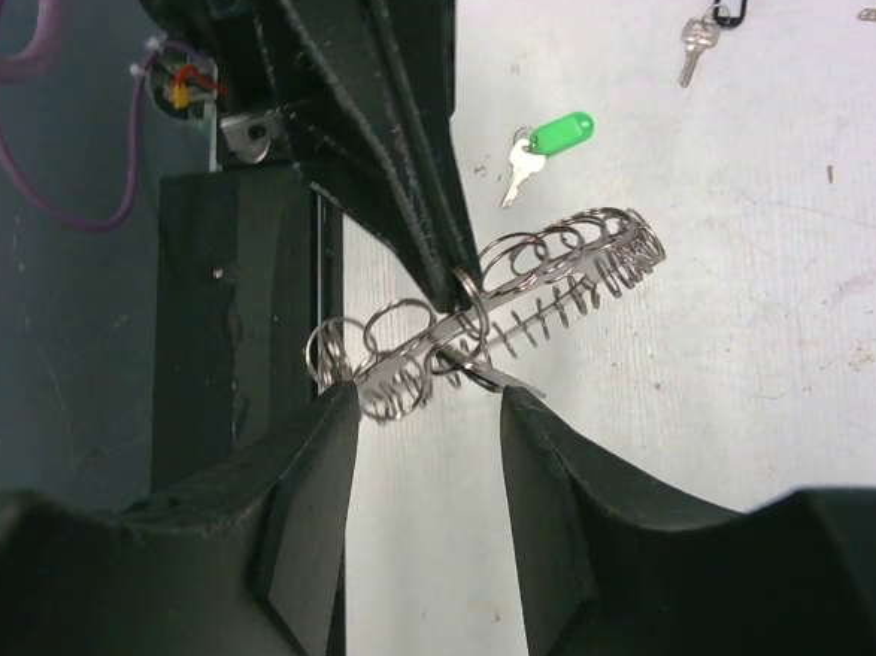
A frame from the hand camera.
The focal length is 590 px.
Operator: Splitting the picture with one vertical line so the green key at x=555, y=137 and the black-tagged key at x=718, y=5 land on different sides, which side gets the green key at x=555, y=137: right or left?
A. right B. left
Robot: B.
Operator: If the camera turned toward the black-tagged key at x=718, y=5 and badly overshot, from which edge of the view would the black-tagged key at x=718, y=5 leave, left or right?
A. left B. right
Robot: A.
